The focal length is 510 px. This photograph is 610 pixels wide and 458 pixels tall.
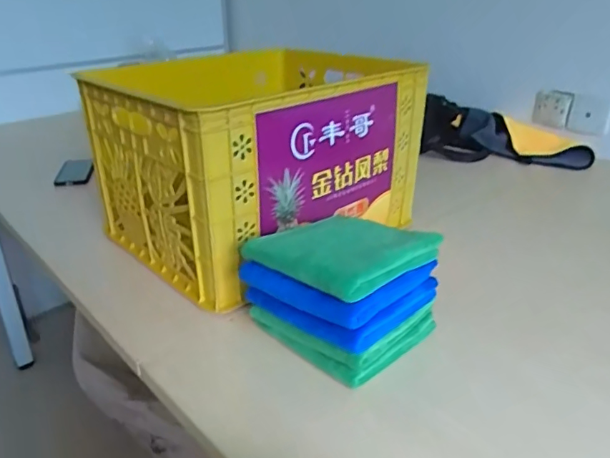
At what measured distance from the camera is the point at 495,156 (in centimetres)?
145.4

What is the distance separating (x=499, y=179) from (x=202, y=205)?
922 millimetres

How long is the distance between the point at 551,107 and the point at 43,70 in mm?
2034

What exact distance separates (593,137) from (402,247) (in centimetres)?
110.4

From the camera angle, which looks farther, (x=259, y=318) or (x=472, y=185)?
(x=472, y=185)

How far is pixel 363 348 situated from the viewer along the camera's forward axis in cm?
55.2

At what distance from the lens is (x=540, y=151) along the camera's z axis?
144.7 cm

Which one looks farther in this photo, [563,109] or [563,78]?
[563,78]

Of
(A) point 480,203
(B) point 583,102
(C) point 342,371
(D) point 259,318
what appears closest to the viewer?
(C) point 342,371

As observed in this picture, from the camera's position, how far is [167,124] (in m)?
0.632

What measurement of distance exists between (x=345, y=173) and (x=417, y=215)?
12.27 inches

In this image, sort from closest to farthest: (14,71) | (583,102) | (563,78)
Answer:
(583,102) → (563,78) → (14,71)

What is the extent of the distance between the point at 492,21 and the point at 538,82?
282mm

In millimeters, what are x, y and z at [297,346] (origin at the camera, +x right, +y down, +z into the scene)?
(-9, 143, 628)

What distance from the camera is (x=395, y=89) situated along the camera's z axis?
855mm

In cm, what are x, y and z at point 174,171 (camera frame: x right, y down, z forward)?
(-16.9, -7.5, 66.1)

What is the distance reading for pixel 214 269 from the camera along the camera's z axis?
0.701 m

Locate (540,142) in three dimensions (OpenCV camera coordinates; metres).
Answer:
(0.642, -0.236, 1.451)

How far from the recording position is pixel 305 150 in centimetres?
72.3

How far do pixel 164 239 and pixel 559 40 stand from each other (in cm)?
140.3

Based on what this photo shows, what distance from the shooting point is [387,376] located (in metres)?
0.649

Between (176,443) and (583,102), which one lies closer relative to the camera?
(176,443)

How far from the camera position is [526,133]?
4.843ft
